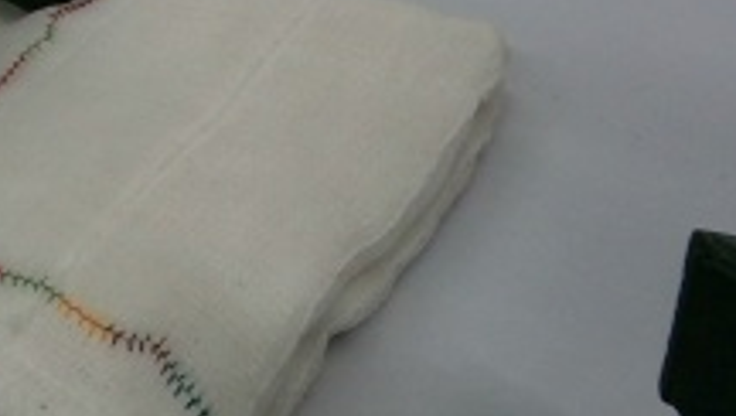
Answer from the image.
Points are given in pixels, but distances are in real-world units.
Estimate the distance that separates point <400, 189> and point <219, 226>.
Roughly 1.4 inches.
Can you see whether point <124, 349> or point <396, 15> is farther from the camera?
Point <396, 15>.
Of point <342, 250> and point <448, 69>, which one is farther from the camera?
Point <448, 69>.
point <219, 226> further than 10 inches from cam
No.
What's the depth to point <400, 189>?
Roughly 5.7 inches.
At what distance from the camera does point <383, 216> appear?
Roughly 5.6 inches.
Roughly how far is point <124, 349> from point <342, 250> in the actual scene?
Roughly 1.7 inches.
What's the distance between point <383, 216> and point <448, 69>?
Roughly 1.5 inches.
